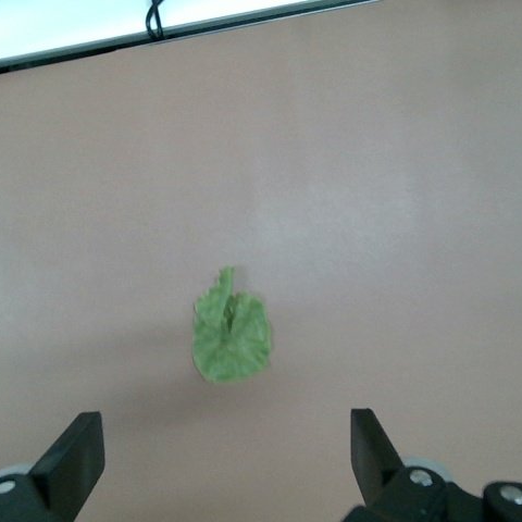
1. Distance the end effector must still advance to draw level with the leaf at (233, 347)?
about 14.1 inches
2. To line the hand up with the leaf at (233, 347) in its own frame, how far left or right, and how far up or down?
0.6 inches to the left and 3.5 inches down
